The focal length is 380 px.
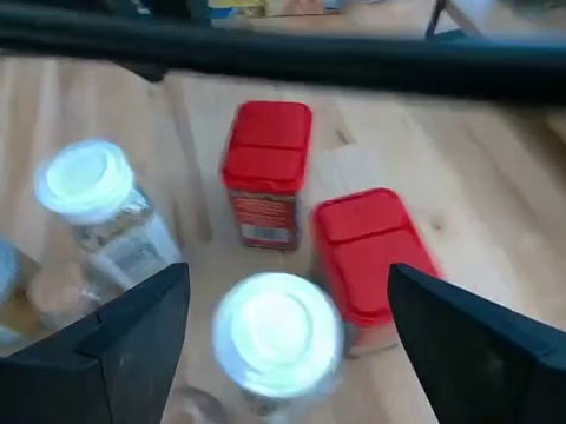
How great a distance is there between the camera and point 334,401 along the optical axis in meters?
0.219

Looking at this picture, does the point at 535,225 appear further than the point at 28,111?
No

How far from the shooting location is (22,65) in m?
0.398

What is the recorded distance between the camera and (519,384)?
0.207 feet

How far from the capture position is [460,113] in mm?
333

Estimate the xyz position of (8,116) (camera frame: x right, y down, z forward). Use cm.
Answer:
(-27.2, -9.5, 35.8)

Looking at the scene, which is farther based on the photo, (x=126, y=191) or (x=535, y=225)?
(x=535, y=225)

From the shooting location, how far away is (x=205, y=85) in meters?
0.366

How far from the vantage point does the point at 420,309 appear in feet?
0.297

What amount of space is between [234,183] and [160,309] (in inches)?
5.20

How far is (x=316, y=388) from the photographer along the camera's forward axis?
129 millimetres

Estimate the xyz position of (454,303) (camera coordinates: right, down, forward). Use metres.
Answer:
(0.035, 0.019, 0.080)

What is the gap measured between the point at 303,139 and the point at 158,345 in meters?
0.159

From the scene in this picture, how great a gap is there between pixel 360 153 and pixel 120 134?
8.31 inches

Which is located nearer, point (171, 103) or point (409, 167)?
point (409, 167)

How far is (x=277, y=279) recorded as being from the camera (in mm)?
146

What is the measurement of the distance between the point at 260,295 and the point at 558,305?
0.206m

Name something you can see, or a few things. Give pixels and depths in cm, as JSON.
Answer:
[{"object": "white-lidded jar", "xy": [276, 324], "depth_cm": 13.7}]
